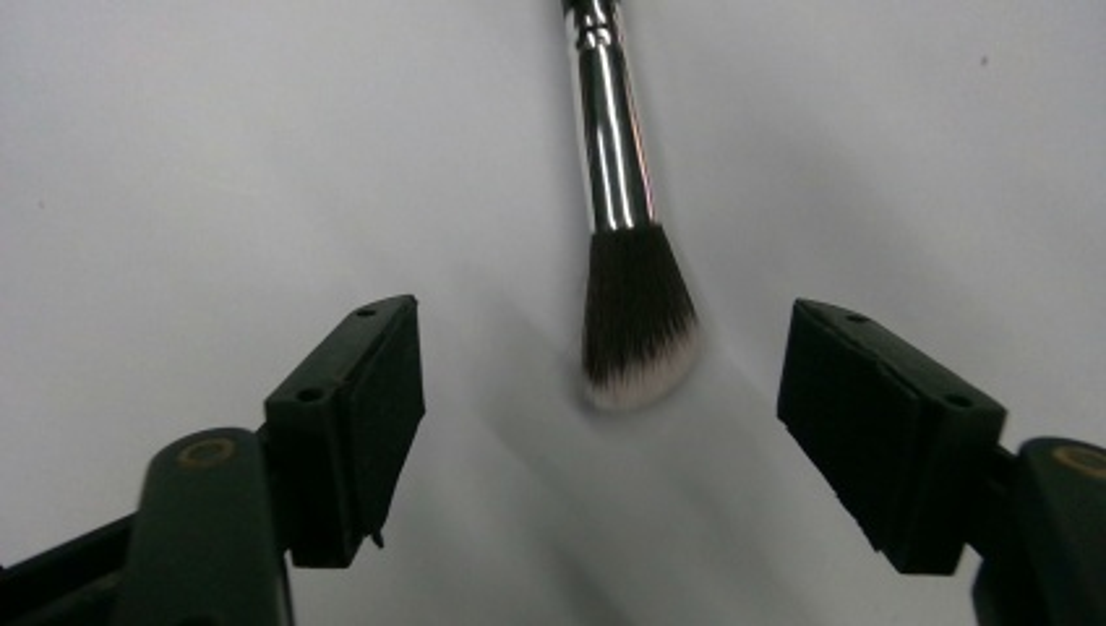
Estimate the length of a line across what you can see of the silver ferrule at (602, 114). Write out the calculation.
True size ≈ 1.1 cm
Edge pixels: (578, 119), (632, 109)
Apparent size = √((632 − 578)² + (119 − 109)²) = 55 px
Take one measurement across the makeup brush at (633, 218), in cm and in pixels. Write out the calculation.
True size ≈ 7.2 cm
Edge pixels: (625, 53), (643, 404)
Apparent size = √((643 − 625)² + (404 − 53)²) = 351 px
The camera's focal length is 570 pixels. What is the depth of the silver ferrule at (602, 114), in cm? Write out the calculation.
Distance = focal length × true size / apparent size = 570 × 1.1 / 55 = 11.4 cm
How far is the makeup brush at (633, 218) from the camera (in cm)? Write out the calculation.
Distance = focal length × true size / apparent size = 570 × 7.2 / 351 = 11.7 cm
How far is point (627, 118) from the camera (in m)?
0.11
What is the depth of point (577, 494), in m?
0.12
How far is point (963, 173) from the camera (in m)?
0.12
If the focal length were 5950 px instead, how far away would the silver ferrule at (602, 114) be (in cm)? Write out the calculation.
Distance = focal length × true size / apparent size = 5950 × 1.1 / 55 = 119.0 cm
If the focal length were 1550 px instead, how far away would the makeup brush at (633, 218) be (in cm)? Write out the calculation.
Distance = focal length × true size / apparent size = 1550 × 7.2 / 351 = 31.8 cm
